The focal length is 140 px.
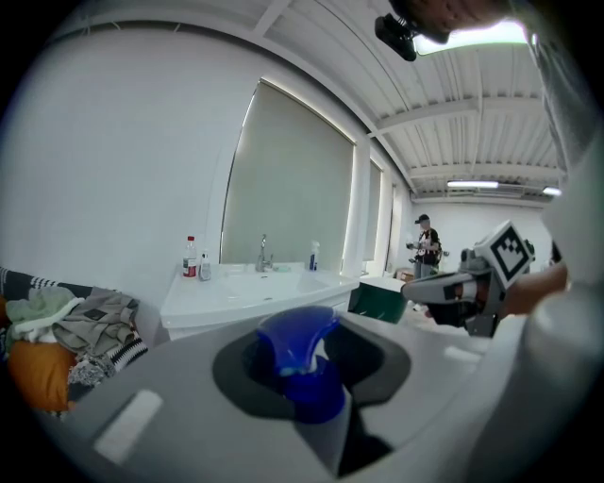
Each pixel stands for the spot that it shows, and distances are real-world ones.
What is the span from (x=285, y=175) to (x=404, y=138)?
7.769ft

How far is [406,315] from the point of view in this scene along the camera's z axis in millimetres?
1840

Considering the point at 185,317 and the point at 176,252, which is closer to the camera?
the point at 185,317

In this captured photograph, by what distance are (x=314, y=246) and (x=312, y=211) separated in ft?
1.67

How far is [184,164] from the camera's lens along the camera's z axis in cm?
62.6

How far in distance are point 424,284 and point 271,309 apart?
0.49 m

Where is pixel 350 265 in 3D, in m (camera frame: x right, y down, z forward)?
(0.630, 0.337, 1.885)

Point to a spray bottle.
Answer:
(295, 354)

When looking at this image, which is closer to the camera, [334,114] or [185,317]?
[185,317]

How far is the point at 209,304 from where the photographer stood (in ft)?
1.34

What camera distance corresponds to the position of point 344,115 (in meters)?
1.50

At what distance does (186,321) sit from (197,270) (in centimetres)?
36.9

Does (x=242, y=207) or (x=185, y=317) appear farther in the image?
(x=242, y=207)

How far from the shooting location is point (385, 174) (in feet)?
8.44

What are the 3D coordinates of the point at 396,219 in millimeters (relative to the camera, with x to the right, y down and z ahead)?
(2196, -520, 3033)

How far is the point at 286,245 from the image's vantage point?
4.396ft

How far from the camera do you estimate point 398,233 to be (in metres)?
2.99

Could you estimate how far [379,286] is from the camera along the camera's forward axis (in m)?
1.26
